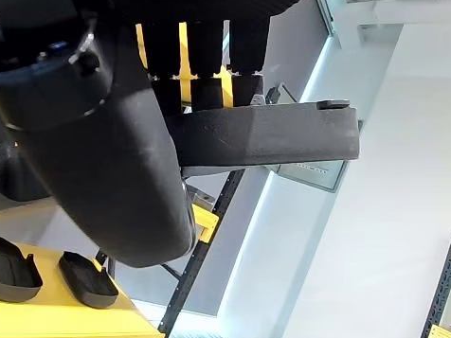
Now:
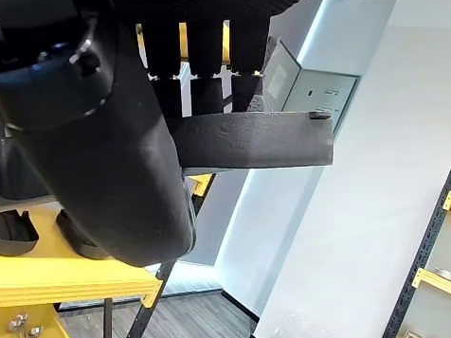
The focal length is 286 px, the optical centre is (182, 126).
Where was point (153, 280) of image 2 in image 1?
[155, 333]
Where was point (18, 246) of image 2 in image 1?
[21, 292]
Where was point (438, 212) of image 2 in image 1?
[449, 264]
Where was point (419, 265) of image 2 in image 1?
[433, 322]
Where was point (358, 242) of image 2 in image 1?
[369, 296]
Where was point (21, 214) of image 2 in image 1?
[26, 257]
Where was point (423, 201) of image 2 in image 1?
[433, 252]
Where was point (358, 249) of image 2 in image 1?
[369, 303]
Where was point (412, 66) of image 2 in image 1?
[413, 114]
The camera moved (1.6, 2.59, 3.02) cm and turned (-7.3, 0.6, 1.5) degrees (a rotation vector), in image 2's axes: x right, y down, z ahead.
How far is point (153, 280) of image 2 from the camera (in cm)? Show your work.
Same point in image 1: (155, 333)
Lens distortion: small
Without the rotation = (155, 333) rotated by (7.3, -0.6, -1.5) degrees = (159, 283)
Shift in x = 159 - 153 = 6 px, too small to triangulate
Depth: about 83.4 cm
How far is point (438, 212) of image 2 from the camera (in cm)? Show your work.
Same point in image 1: (449, 264)
Lens distortion: small
Without the rotation = (449, 264) rotated by (7.3, -0.6, -1.5) degrees = (433, 214)
Shift in x = 433 - 438 = -5 px, too small to triangulate
Depth: about 131.0 cm
